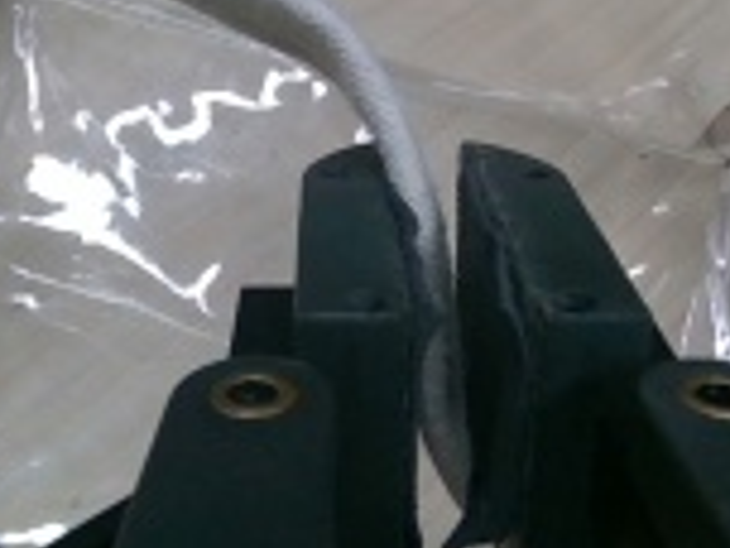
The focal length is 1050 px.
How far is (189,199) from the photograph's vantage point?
0.972ft

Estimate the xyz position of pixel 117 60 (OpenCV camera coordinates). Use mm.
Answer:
(-74, -64, 305)

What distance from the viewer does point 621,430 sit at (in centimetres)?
7.5

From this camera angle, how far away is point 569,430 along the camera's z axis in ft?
0.259

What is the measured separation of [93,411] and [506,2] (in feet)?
0.598

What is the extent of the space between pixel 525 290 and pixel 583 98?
0.259 metres

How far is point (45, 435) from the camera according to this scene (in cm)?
27.0

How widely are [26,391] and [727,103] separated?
0.231 m

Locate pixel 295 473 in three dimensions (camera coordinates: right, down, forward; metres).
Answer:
(-0.004, 0.012, 0.065)

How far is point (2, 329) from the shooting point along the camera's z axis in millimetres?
276

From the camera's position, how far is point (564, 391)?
78 millimetres

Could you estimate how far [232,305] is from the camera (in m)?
0.288

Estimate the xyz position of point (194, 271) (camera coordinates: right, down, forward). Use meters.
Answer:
(-0.047, -0.001, 0.290)

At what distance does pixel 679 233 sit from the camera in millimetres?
317

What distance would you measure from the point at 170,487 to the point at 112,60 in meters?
0.260

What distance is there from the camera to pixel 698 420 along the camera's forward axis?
0.070 m

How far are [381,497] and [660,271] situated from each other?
246 mm
